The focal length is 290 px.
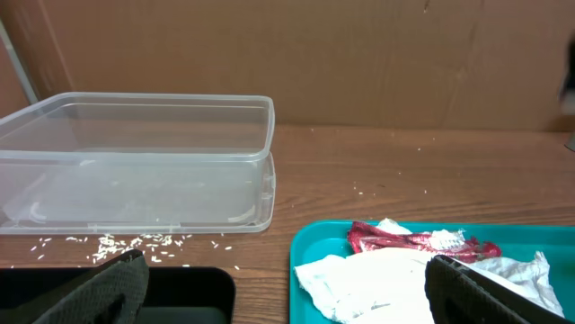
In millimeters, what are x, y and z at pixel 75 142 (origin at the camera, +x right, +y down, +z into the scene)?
(-331, -32, 448)

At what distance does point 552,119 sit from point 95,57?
924mm

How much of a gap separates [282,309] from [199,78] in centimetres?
44.4

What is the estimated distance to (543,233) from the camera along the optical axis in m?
0.328

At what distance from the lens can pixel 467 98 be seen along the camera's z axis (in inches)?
23.03

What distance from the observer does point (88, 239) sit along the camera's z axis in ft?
1.049

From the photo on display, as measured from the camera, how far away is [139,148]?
46.5 cm

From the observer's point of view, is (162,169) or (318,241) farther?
(318,241)

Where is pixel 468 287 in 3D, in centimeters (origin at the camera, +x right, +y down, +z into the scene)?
(4.6, 3.2, 7.4)

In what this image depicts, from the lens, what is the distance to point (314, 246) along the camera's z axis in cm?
32.1

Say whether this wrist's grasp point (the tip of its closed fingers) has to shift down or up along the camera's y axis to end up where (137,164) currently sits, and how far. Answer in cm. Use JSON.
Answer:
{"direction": "up", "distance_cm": 3.3}

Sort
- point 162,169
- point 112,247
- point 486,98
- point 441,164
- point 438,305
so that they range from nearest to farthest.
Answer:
1. point 438,305
2. point 162,169
3. point 112,247
4. point 441,164
5. point 486,98

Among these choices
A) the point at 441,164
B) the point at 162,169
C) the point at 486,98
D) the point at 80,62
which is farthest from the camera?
the point at 486,98

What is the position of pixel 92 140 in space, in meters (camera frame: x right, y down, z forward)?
(-0.311, -0.035, 0.460)

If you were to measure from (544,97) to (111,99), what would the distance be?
2.621ft

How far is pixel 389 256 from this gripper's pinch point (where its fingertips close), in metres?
0.208

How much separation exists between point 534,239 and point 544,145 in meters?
0.350

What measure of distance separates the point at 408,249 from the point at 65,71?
64.4 cm

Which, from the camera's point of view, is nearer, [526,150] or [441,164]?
[441,164]

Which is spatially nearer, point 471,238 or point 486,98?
point 471,238

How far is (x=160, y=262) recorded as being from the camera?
29.8 centimetres

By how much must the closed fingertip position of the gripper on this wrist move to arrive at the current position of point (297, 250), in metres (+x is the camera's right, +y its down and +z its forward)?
(0.010, 0.057, 0.209)

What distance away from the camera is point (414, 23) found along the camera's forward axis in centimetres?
51.0

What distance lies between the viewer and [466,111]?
0.599 metres

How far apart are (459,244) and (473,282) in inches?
10.86

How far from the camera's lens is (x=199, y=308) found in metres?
0.253

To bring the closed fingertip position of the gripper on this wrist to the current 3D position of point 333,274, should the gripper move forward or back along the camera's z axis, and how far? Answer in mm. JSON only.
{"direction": "forward", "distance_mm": 167}
